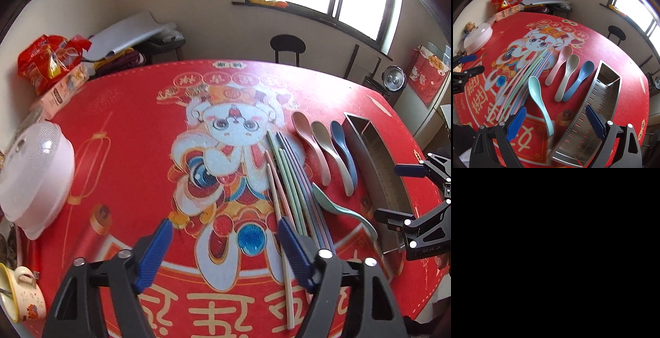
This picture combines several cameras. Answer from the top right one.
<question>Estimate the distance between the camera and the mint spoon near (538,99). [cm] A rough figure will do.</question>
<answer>17 cm</answer>
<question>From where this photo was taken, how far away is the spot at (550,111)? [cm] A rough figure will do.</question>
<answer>18 cm</answer>
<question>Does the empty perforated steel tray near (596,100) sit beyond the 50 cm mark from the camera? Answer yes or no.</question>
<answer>no</answer>
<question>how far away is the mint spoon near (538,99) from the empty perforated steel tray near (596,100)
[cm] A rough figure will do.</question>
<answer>15 cm</answer>
